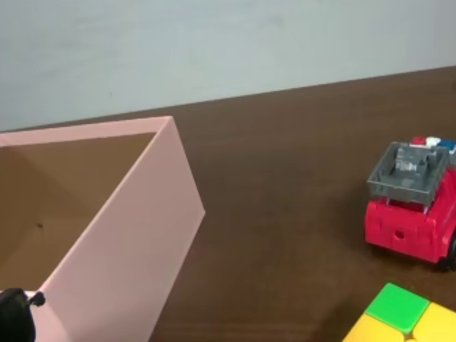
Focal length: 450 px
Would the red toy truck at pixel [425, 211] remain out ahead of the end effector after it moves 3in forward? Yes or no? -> Yes
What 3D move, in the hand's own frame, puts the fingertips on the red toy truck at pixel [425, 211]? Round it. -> Right by 0.11m / down by 0.08m / forward by 0.17m
